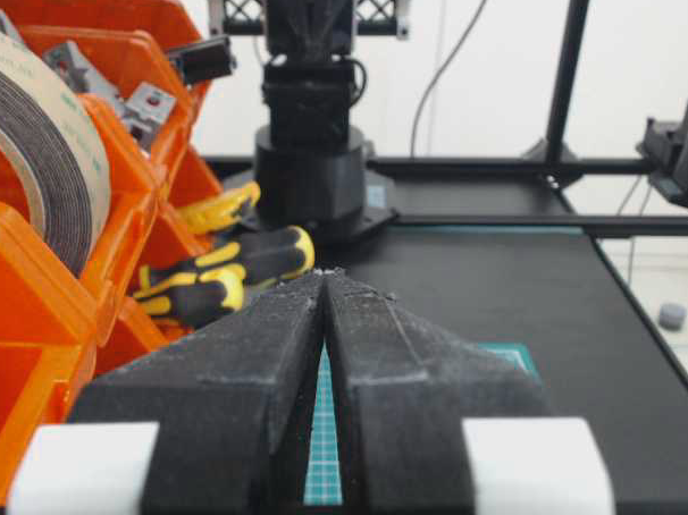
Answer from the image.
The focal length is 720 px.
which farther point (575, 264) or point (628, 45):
Point (628, 45)
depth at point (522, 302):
68.2 centimetres
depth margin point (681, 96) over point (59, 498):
178.3 centimetres
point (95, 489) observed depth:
8.7 centimetres
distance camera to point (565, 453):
8.9 centimetres
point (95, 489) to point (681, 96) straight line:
204.7 centimetres
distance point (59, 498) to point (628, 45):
194.9 centimetres
